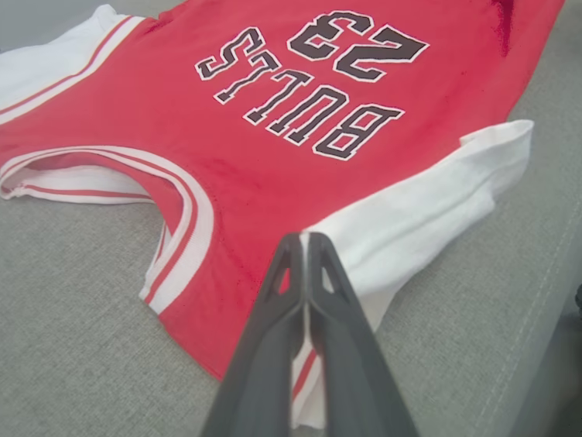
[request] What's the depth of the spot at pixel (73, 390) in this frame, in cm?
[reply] 17.1 centimetres
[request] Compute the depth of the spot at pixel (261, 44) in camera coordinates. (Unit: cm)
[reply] 30.0 centimetres
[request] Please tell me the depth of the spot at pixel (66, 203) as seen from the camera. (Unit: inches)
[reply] 8.9 inches
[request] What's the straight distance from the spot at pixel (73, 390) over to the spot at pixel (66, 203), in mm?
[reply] 107 millimetres
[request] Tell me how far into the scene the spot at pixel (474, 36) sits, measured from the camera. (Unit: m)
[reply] 0.301 metres
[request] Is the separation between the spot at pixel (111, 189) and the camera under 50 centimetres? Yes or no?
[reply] yes
